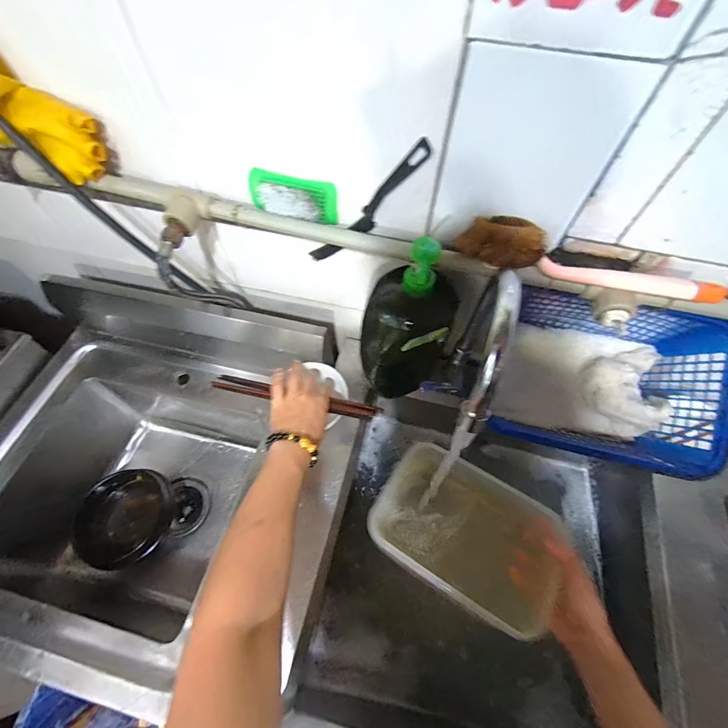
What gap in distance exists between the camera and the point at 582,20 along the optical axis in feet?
0.816

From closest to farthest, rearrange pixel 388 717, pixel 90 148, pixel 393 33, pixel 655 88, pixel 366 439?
pixel 655 88 → pixel 393 33 → pixel 90 148 → pixel 388 717 → pixel 366 439

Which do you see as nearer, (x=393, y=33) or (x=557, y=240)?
(x=393, y=33)

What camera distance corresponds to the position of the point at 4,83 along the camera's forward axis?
1.223 ft

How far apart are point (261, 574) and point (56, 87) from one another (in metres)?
0.544

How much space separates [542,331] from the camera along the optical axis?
1.669ft

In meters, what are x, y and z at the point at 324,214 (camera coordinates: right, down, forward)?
(-0.048, -0.182, 0.431)

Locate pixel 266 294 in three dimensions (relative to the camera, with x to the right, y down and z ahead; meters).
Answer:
(-0.174, -0.124, 0.632)

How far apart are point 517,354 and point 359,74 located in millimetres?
382

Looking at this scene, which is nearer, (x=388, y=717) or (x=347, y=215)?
(x=347, y=215)

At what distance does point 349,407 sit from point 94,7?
0.482 metres

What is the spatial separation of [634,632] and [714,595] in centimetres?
11.9

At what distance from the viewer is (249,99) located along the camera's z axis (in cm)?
37.6

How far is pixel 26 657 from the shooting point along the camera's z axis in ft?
1.389

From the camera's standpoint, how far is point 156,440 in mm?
779

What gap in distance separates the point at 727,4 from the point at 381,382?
49.0cm

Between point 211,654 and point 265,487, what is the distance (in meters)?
0.146

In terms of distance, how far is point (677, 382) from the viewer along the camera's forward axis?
0.449 meters

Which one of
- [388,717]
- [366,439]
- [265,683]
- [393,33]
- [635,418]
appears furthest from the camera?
[366,439]

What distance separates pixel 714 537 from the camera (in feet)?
1.748

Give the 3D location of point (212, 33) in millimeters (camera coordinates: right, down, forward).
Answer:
(-143, -312, 336)

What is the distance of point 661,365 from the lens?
480 mm
